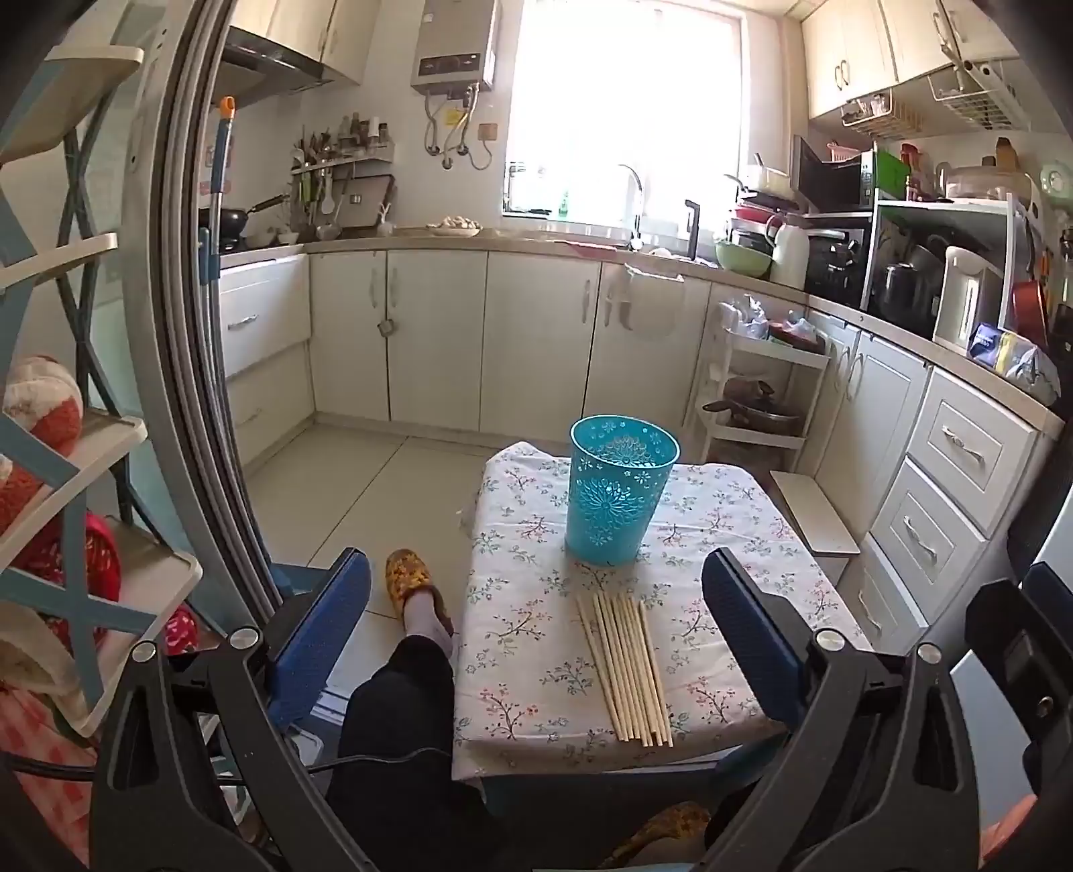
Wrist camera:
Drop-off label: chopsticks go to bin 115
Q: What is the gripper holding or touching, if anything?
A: Nothing.
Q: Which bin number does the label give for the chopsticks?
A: The label says the chopsticks go to bin 115.
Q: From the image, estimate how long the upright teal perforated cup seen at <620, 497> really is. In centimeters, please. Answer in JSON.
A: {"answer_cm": 19.2}
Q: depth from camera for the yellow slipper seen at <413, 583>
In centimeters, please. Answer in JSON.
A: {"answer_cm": 85.8}
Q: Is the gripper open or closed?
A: It is open.
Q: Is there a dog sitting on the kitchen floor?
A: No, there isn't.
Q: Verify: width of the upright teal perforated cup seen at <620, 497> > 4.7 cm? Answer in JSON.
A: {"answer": true}
